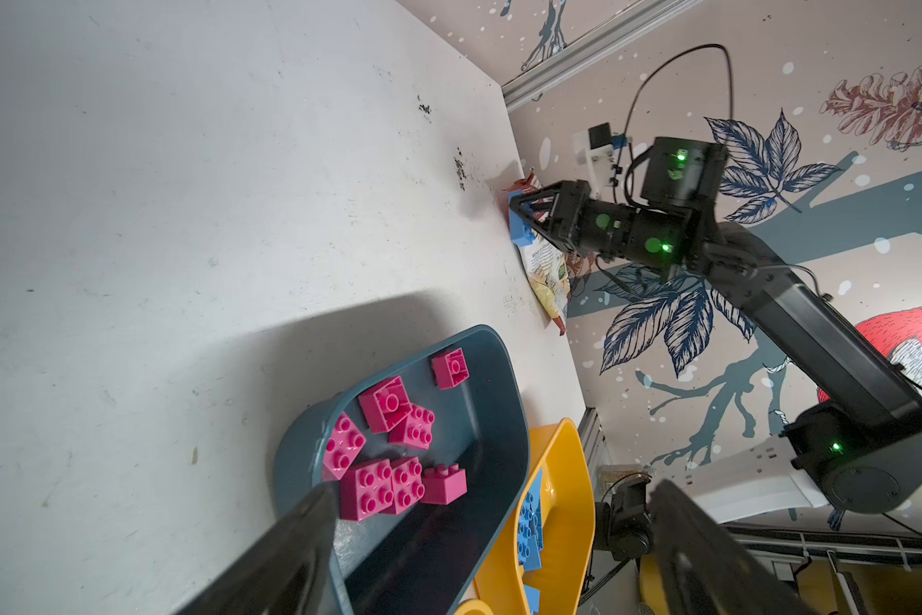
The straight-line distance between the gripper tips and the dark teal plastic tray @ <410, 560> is 25cm.
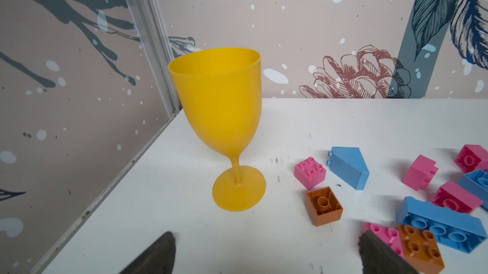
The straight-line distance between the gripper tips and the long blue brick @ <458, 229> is 21cm.
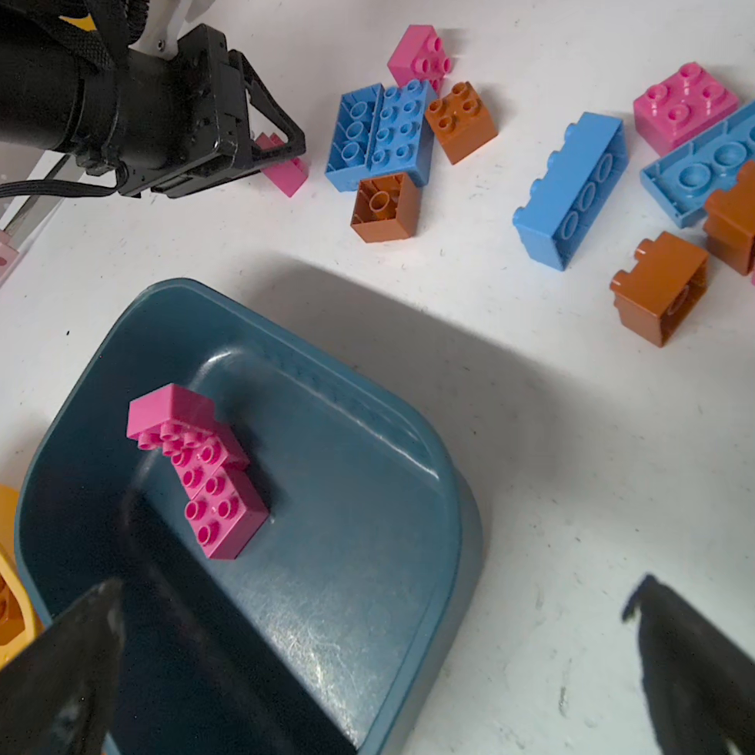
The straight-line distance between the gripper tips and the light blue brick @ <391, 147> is 27cm.
